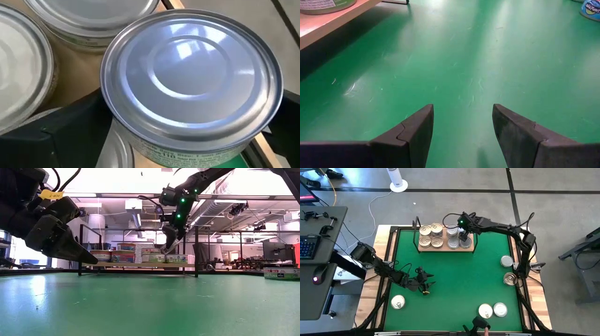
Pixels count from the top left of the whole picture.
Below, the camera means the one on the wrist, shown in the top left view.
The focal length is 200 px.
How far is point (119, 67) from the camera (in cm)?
9.2
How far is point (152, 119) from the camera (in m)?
0.082
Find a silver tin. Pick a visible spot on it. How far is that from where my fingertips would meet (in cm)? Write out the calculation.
Where the fingertips would meet: at (188, 92), depth ≈ 10.9 cm
Silver tin: at (191, 85), depth ≈ 8.9 cm
Ahead = object depth - fingertip depth = 8.9 - 10.9 = -2.0 cm
Right of the fingertips ≈ -0.1 cm
Down from the fingertips ≈ -0.6 cm
Total distance = √(ahead² + right² + down²) = √((-2.0)² + (-0.1)² + (-0.6)²) = 2.1 cm
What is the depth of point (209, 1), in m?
1.300
